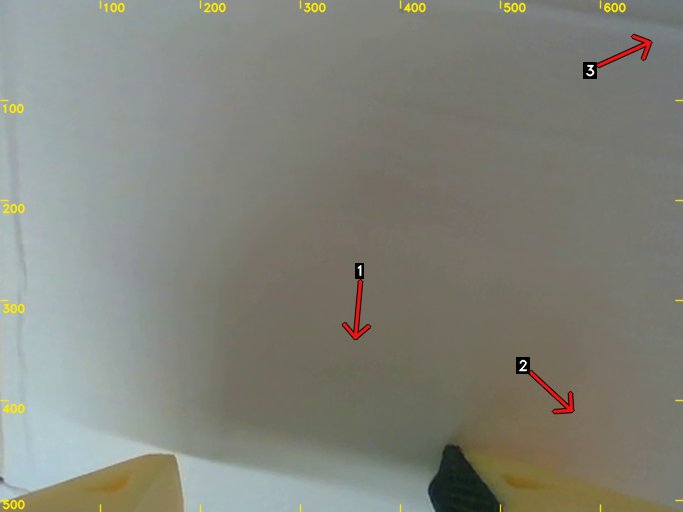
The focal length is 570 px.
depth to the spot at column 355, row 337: 91 millimeters.
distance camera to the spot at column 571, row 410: 88 millimeters.
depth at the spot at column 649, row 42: 70 millimeters.
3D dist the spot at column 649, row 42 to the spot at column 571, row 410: 52 millimeters.
